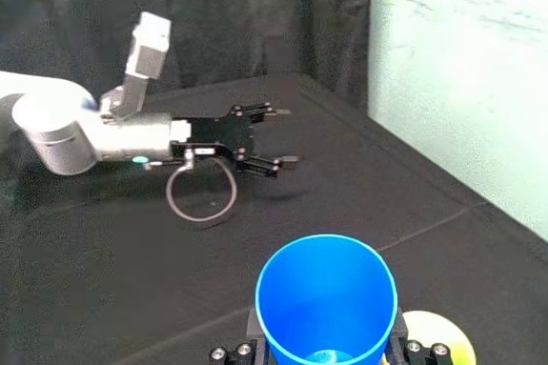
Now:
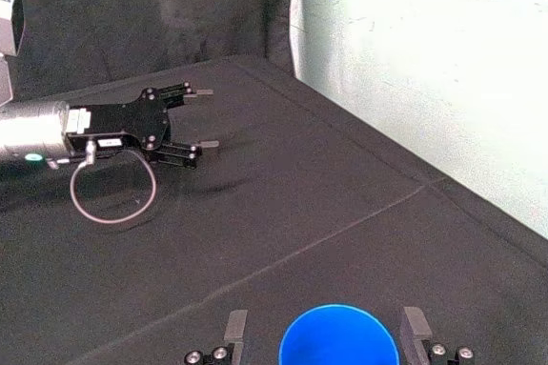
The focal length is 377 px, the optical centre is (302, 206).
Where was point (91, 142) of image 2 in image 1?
[189, 150]
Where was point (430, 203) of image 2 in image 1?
[472, 224]
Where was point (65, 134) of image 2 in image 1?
[170, 142]
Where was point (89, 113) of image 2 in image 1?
[189, 125]
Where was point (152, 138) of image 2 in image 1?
[241, 150]
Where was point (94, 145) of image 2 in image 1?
[192, 152]
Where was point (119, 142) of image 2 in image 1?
[212, 151]
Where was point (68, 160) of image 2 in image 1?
[162, 163]
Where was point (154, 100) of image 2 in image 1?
[243, 116]
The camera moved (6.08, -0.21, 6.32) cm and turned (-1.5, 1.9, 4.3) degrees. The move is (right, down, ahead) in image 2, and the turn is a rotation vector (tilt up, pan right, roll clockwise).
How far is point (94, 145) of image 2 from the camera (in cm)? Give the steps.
Same point in image 1: (192, 152)
Lens distortion: small
Corrected for the turn = (192, 152) rotated by (1.5, -1.9, -4.3) degrees = (174, 150)
Parallax in x = 174 - 94 = 80 px
Pixels from centre = 174 - 302 = -128 px
Depth = (focal length * move right - pixels from centre * move ahead) / parallax = (377 * 6.08 - (-128) * 6.32) / 80 = (2292.16 - (-808.96)) / 80 = 3101.12 / 80 = 38.8 cm
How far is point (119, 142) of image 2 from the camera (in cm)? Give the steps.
Same point in image 1: (212, 151)
Lens distortion: small
Corrected for the turn = (212, 151) rotated by (1.5, -1.9, -4.3) degrees = (194, 148)
Parallax in x = 194 - 119 = 75 px
Pixels from centre = 194 - 302 = -108 px
Depth = (focal length * move right - pixels from centre * move ahead) / parallax = (377 * 6.08 - (-108) * 6.32) / 75 = (2292.16 - (-682.56)) / 75 = 2974.72 / 75 = 39.7 cm
